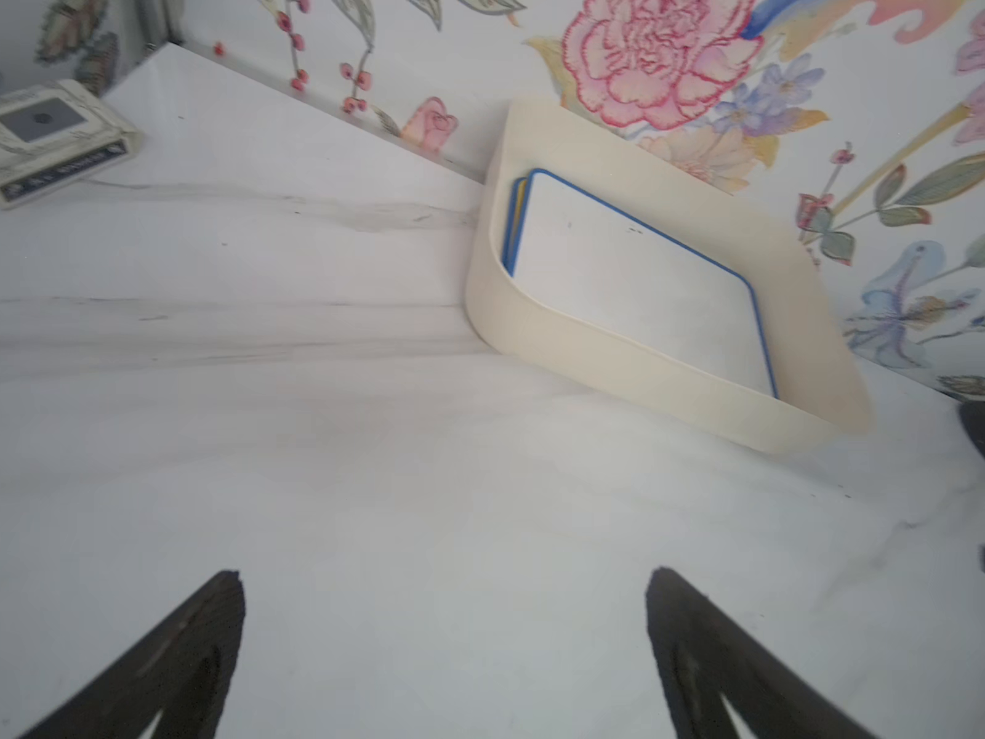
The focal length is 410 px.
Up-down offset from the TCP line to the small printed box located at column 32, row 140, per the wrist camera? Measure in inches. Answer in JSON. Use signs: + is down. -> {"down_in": -3.4}
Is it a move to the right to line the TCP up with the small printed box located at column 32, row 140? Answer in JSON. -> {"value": false}
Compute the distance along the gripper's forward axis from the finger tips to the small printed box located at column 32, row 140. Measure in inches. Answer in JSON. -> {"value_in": 9.6}
